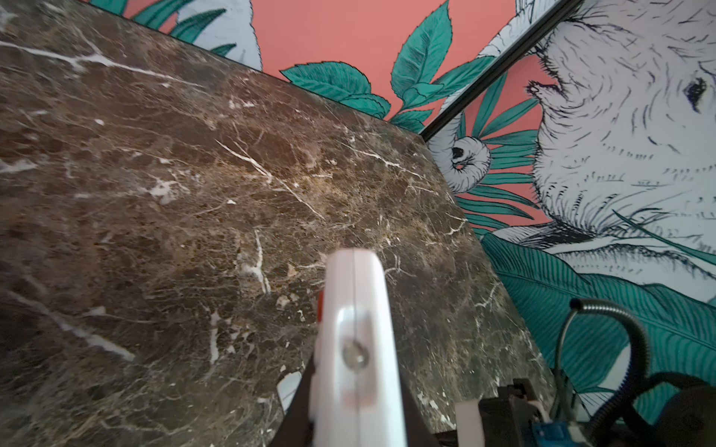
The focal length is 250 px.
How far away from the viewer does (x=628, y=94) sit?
1.800 feet

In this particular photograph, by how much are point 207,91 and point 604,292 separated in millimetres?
880

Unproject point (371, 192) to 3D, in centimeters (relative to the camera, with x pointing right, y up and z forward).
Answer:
(3.9, 4.2, 48.3)

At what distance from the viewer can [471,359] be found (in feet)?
1.404

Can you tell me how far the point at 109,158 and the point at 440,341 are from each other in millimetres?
471

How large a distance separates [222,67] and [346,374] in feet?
1.501

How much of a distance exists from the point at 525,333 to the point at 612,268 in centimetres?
23.4

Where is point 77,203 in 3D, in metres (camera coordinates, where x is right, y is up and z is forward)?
(-0.224, 0.009, 0.205)

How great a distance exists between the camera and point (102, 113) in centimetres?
25.0

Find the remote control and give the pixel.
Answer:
[358,294]

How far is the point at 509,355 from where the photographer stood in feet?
1.673

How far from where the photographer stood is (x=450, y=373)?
38.0 centimetres

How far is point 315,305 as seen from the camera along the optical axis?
0.295m

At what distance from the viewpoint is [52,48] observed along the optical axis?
0.250m

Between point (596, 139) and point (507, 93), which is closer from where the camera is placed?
point (596, 139)

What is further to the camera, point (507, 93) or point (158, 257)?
point (507, 93)

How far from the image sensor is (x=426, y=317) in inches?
16.01
